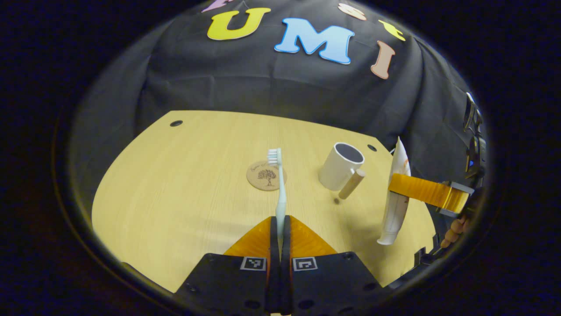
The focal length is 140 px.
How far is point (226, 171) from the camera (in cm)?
32.3
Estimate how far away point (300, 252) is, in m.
0.08
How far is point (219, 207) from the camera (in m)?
0.24
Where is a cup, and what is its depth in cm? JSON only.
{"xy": [341, 166], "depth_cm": 28.8}
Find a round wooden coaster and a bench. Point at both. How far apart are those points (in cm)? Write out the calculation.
Round wooden coaster: at (263, 175), depth ~ 33.3 cm
Bench: at (175, 197), depth ~ 23.0 cm
Gap across the image ~ 19.1 cm
Depth gap = 33.3 - 23.0 = 10.3 cm
Straight-line distance = sqrt(gap across the image**2 + depth gap**2) = sqrt(19.1**2 + 10.3**2) = 21.7 cm
